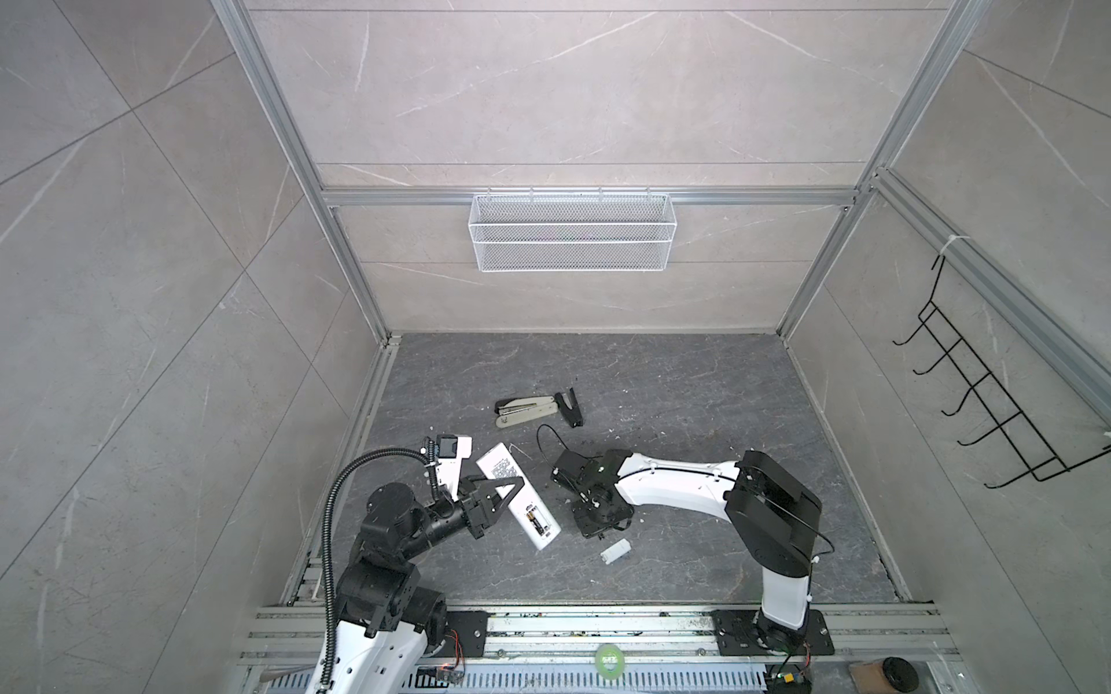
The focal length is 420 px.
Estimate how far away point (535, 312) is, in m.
1.21
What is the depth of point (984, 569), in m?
0.68
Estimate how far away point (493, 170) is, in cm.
90.0
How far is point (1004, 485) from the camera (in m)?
0.64
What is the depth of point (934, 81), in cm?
76.0
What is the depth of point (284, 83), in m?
0.78
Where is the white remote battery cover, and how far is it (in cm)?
(617, 550), 84.6 cm
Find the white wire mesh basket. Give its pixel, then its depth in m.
(505, 238), 0.898 m
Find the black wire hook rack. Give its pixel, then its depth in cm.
(1038, 460), 60.0 cm
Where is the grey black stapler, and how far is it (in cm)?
(511, 410), 103.0 cm
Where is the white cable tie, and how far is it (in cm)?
(952, 237), 70.9 cm
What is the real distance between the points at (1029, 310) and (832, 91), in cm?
50.7
